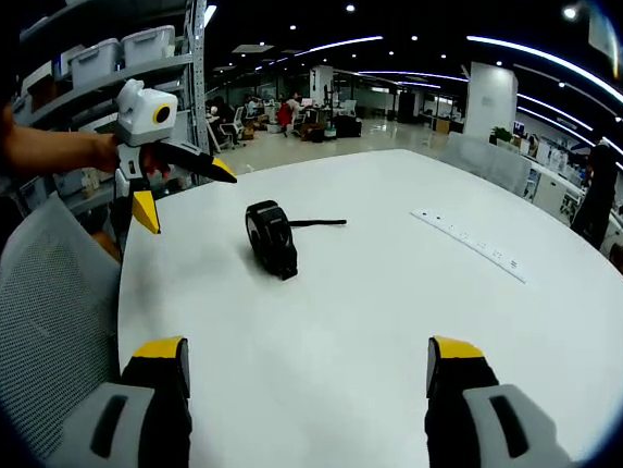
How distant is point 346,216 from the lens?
0.463 meters

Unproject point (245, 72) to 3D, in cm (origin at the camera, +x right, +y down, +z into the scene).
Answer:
(-184.8, -447.3, 501.8)

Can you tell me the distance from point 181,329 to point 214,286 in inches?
3.20

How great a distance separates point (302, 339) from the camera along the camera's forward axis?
23.2cm

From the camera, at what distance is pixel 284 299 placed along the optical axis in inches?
11.05

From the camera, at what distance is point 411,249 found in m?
0.368

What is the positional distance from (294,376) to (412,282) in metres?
0.208

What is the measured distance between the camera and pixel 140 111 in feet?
0.620

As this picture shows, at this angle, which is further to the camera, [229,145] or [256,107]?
[256,107]

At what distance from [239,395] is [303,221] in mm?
319

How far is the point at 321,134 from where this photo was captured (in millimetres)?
4565

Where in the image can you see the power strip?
(471, 243)

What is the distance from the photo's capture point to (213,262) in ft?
1.107

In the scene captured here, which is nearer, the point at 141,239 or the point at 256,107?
the point at 141,239

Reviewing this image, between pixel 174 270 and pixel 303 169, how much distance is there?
52.7cm

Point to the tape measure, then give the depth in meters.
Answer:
[272,238], 0.296 meters

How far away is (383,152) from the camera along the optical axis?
985 millimetres

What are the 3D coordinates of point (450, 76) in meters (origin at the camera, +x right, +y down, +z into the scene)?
(3.779, -4.290, 4.287)
